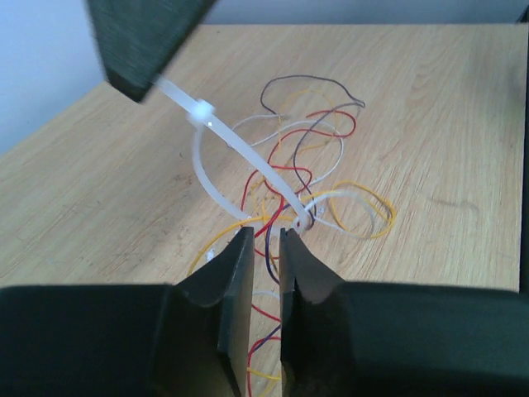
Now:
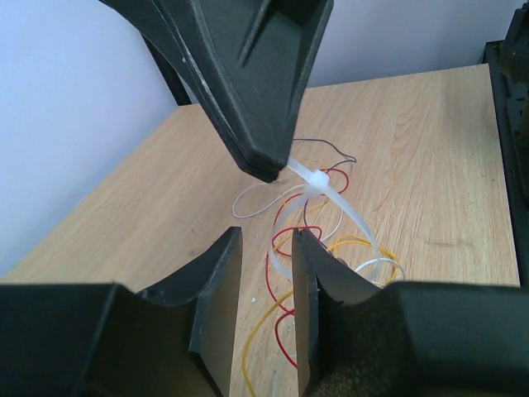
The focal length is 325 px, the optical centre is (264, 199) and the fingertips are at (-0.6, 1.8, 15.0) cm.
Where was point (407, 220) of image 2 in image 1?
[412, 174]
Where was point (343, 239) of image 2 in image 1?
[341, 184]
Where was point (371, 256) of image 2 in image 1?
[369, 205]
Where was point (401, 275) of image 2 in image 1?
[397, 228]
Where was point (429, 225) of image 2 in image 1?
[435, 182]
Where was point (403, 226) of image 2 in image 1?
[407, 179]
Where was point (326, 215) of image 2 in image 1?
[326, 157]
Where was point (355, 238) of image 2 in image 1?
[354, 186]
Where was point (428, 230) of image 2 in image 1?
[433, 187]
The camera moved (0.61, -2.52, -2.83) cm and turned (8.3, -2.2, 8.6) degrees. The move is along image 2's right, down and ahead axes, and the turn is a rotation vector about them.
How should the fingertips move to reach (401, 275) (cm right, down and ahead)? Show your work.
In image 1: (397, 228)
Lens distortion: small
Corrected for the turn = (397, 228) rotated by (-8.3, 2.2, -8.6) degrees = (421, 255)
Parallax in x = 421 - 401 = 20 px
Pixels from centre = 421 - 264 = 157 px
Depth = (focal length · move right - pixels from centre · move ahead) / parallax = (325 · 0.61 - 157 · (-2.83)) / 20 = (198.25 - (-444.31)) / 20 = 642.56 / 20 = 32.1 cm
Right of the camera = (x - centre x) · depth / focal length = (401 - 264) · 32.1 / 325 = 13.5 cm
Down from the camera = (y - centre y) · depth / focal length = (275 - 199) · 32.1 / 325 = 7.5 cm
From the fingertips = (right, down, depth) - fingertips = (13.5, 7.5, 32.1) - (-0.6, 1.8, 15.0) = (14.1, 5.7, 17.1) cm
Would the fingertips close on that exact spot? no
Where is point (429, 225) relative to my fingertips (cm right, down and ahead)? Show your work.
In image 1: (435, 182)
Lens distortion: small
Corrected for the turn = (435, 182) rotated by (-8.3, 2.2, -8.6) degrees = (450, 202)
Parallax in y = 202 - 225 = -23 px
Pixels from centre = 202 - 199 = 3 px
Depth = (focal length · move down - pixels from centre · move ahead) / parallax = (325 · (-2.52) - 3 · (-2.83)) / (-23) = (-819 - (-8.49)) / (-23) = -810.51 / (-23) = 35.2 cm
Right of the camera ≈ 18.0 cm
Down from the camera ≈ 2.8 cm
From the fingertips = (right, down, depth) - fingertips = (18.0, 2.8, 35.2) - (-0.6, 1.8, 15.0) = (18.6, 1.0, 20.2) cm
Would the fingertips close on that exact spot? no
